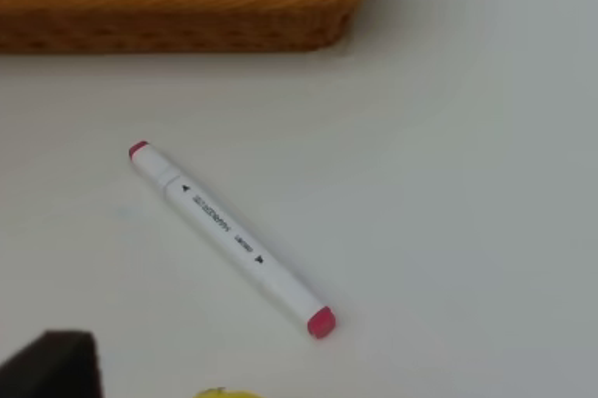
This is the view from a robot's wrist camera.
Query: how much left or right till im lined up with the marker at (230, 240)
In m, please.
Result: left: 0.083 metres
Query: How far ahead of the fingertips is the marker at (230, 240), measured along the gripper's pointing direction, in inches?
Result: 11.2 inches
